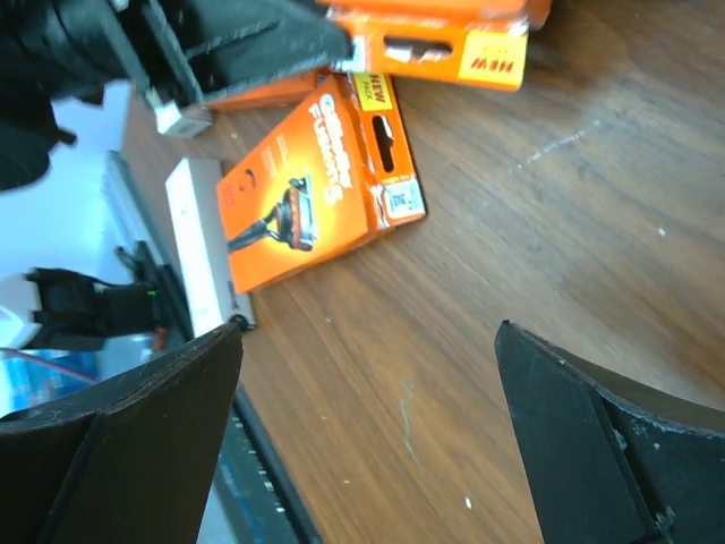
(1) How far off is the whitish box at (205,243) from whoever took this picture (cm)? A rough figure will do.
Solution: That's 40 cm.
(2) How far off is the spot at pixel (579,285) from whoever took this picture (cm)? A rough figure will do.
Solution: That's 20 cm.
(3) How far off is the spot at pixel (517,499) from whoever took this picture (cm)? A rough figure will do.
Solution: That's 23 cm.
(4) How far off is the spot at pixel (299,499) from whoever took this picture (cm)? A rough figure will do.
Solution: That's 39 cm.
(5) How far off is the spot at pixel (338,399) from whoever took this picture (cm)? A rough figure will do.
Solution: That's 33 cm.
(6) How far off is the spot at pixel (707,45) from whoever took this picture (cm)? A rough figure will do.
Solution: That's 16 cm.
